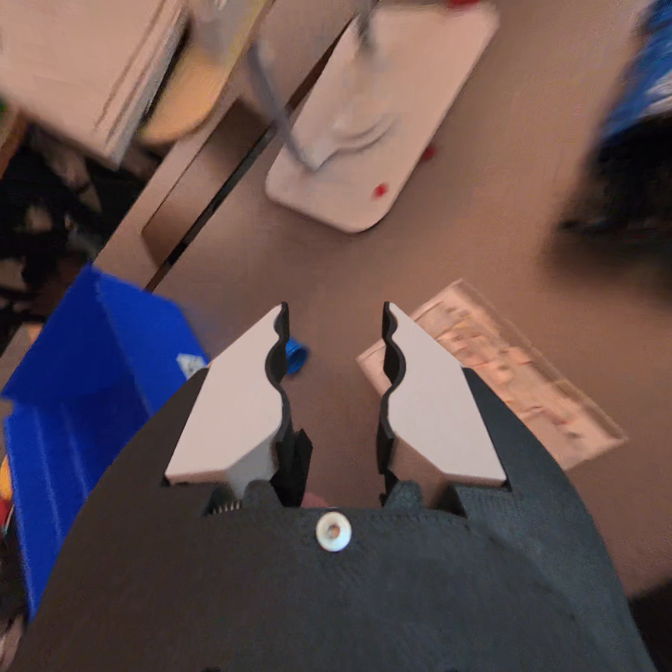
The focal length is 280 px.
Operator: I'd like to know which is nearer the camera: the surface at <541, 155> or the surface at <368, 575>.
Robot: the surface at <368, 575>
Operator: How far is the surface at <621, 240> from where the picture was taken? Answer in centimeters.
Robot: 18.7 cm
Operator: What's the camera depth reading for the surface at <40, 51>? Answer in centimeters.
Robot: 12.4 cm
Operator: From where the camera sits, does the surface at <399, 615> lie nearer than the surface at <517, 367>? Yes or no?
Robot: yes
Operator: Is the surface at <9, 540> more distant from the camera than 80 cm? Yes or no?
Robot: no
